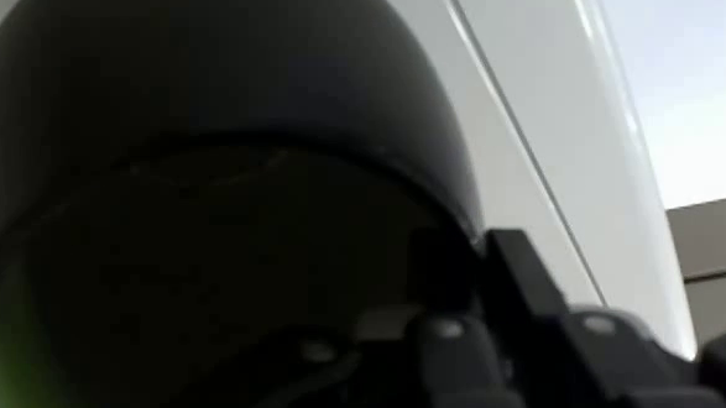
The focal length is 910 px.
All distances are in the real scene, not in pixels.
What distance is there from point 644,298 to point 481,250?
211 millimetres

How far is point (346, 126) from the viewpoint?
0.14m

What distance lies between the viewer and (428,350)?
12.3 centimetres

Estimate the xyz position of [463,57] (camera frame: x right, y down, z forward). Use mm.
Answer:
(29, -44, 273)

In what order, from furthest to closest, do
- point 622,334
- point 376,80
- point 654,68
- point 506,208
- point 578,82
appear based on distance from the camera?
point 654,68, point 506,208, point 578,82, point 376,80, point 622,334

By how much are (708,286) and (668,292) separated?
901 millimetres

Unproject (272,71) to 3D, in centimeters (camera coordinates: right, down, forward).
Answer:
(-1.4, -2.1, 14.0)

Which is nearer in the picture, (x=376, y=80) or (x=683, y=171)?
(x=376, y=80)

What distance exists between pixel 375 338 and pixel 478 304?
0.04 m

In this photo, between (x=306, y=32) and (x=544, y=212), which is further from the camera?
(x=544, y=212)

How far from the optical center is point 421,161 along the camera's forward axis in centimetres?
14.6

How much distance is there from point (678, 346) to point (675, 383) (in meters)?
0.27

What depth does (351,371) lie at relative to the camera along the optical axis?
0.12 m

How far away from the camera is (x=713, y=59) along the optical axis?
2.090 feet

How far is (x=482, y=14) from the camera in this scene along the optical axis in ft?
0.87

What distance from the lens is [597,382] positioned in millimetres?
116

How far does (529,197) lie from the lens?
0.31m

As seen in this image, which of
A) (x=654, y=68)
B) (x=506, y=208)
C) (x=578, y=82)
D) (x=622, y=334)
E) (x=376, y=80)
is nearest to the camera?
(x=622, y=334)

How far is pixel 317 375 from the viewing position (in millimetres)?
115

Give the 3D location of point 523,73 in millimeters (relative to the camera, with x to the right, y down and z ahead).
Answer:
(48, -40, 279)

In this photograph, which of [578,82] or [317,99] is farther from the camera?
[578,82]

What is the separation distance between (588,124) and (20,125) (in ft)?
0.66

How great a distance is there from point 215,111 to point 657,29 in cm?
54.1
